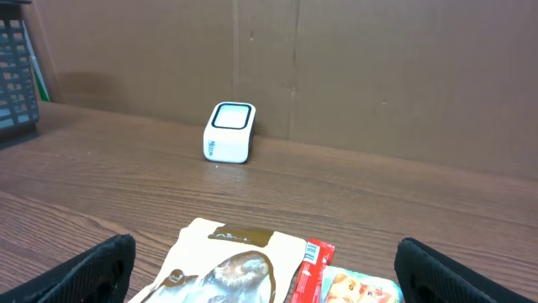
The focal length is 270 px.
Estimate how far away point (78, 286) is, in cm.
6.9
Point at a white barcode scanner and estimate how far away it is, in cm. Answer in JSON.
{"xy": [229, 134], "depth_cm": 51.6}
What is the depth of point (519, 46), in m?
0.442
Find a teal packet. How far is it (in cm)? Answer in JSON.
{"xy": [350, 286], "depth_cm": 23.7}
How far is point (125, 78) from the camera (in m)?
0.757
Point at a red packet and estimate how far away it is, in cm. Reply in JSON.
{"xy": [320, 249], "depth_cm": 33.0}
